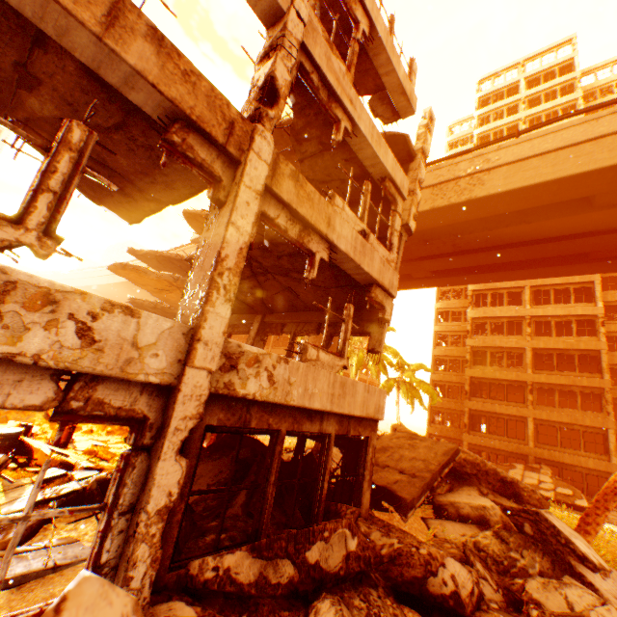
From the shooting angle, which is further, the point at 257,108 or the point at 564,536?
the point at 564,536

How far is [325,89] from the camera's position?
6.09 m

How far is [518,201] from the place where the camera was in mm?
16781

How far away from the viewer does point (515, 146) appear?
16328mm

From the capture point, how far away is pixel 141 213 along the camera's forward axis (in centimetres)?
662

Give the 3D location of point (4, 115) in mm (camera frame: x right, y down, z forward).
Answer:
(-4136, -2629, 4195)

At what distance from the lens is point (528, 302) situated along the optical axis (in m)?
28.9

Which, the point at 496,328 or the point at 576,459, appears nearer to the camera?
the point at 576,459

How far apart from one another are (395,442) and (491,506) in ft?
10.1

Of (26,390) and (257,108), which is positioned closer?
(26,390)

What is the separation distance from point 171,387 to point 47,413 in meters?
11.9

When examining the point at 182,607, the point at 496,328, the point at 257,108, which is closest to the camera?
the point at 182,607

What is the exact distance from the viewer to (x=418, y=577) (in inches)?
163

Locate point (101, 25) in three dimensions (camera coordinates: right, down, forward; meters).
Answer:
(-1.98, -2.71, 2.95)

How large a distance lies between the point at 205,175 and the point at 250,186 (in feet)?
1.91

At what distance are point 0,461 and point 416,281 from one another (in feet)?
92.6

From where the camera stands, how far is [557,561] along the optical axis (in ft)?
18.6

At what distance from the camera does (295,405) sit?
4.82 m

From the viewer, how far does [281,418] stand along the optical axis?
4.75m

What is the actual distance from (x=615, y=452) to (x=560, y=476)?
4052mm

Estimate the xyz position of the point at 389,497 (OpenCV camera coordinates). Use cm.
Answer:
(211, 492, 801)

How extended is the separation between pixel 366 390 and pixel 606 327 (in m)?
34.6

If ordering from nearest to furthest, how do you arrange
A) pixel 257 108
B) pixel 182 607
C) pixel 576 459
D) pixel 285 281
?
pixel 182 607 < pixel 257 108 < pixel 285 281 < pixel 576 459
